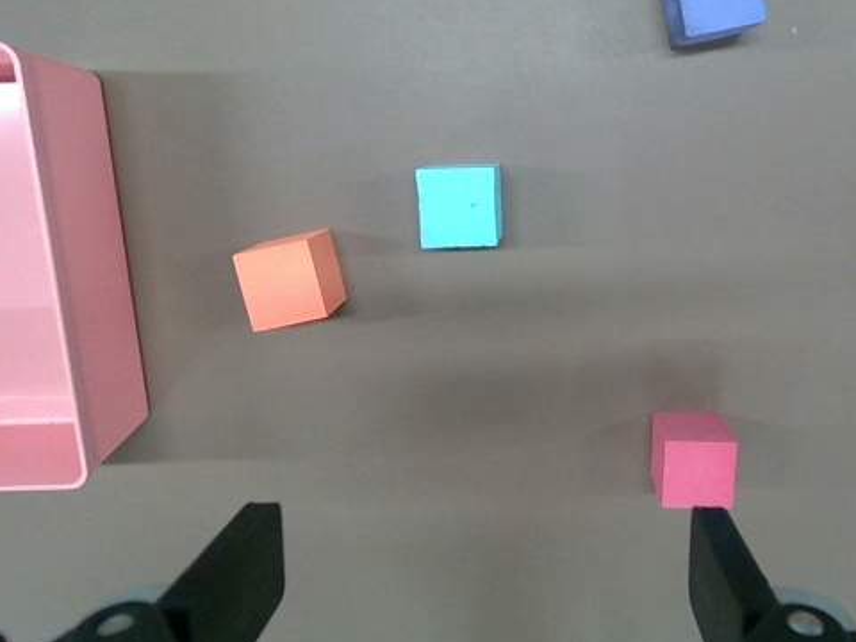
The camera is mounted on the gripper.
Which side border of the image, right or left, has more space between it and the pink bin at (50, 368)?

right

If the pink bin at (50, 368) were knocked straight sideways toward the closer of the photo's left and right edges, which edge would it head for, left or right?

left

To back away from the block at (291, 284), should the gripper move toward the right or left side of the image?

right

